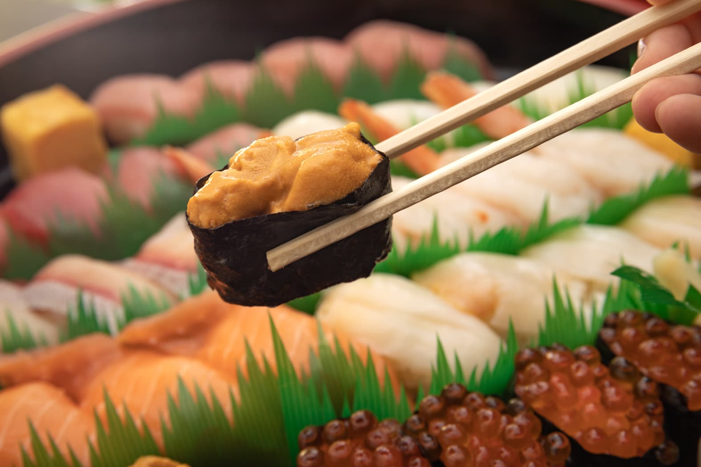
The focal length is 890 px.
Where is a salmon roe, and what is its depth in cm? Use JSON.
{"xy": [592, 398], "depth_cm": 24.5}
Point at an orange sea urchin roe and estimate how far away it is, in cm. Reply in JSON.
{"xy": [285, 175], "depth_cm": 20.6}
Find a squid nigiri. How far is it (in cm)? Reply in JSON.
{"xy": [500, 289], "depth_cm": 28.9}
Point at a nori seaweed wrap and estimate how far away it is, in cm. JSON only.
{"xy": [277, 228], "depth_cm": 20.5}
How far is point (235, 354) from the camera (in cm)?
27.9
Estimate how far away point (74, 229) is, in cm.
36.8
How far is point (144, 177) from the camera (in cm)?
38.4
